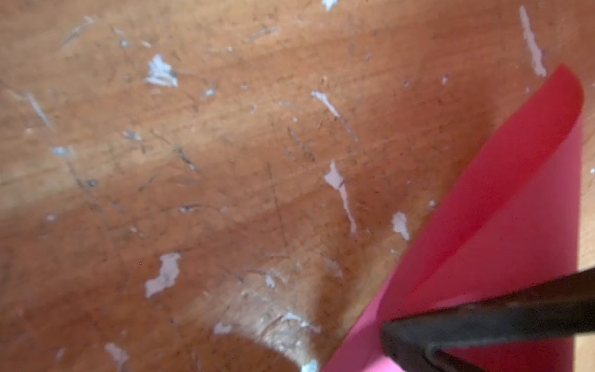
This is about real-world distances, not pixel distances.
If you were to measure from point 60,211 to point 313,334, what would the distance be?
2.76 inches

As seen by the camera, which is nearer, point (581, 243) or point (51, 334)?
point (51, 334)

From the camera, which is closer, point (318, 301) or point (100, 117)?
point (100, 117)

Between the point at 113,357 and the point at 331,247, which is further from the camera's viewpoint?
the point at 331,247

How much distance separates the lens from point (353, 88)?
0.329ft

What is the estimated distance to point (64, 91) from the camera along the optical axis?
0.233 ft

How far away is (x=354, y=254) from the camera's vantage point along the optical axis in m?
0.10

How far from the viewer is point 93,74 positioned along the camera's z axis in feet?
0.24

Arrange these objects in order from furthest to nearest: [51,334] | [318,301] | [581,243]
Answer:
[581,243]
[318,301]
[51,334]

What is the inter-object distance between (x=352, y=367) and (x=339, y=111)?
0.242 ft

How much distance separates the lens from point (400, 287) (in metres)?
0.11

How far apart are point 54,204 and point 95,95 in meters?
0.02

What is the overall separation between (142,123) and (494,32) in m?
0.12

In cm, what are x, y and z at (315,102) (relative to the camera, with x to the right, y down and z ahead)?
(0.5, -2.1, 9.5)

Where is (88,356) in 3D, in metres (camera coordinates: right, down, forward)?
(-0.047, 0.036, 0.070)

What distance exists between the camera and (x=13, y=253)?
6.6cm

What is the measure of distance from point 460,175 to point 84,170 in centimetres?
11.4

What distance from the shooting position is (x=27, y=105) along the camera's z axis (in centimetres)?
6.8

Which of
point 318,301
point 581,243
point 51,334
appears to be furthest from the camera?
point 581,243

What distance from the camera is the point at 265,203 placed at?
0.290 ft

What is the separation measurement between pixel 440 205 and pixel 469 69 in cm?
4.6

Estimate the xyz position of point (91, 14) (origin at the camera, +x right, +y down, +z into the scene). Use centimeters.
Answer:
(-4.4, -3.4, 7.4)

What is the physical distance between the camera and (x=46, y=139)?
2.73 inches
